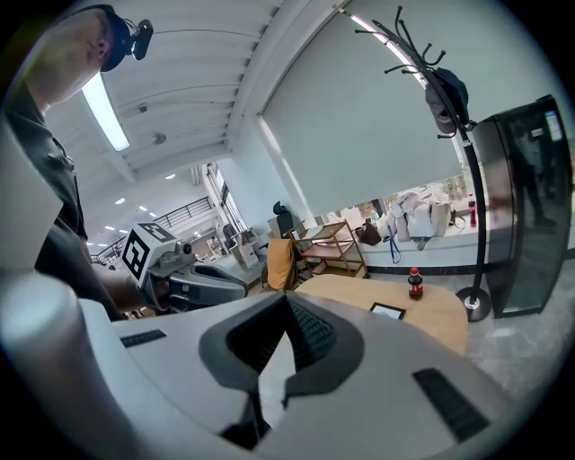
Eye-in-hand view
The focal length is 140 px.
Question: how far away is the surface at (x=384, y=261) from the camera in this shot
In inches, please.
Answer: 45.3

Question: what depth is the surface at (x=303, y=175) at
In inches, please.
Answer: 70.4

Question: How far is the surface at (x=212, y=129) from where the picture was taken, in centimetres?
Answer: 194.3

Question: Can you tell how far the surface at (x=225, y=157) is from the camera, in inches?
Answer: 101.1

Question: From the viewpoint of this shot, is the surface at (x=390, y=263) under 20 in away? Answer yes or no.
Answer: No

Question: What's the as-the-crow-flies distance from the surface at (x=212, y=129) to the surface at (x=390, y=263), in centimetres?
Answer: 324.8

